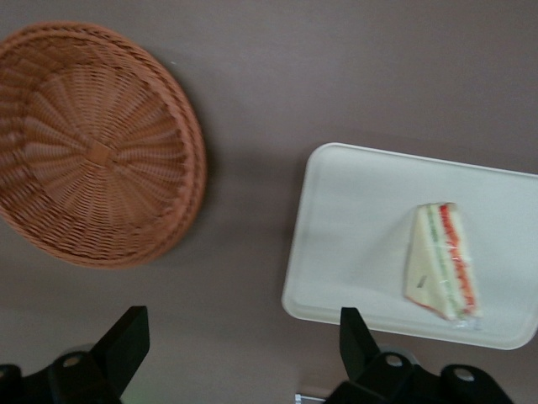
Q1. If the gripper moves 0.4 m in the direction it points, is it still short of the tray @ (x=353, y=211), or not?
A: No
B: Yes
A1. A

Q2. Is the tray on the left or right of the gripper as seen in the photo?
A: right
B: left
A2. A

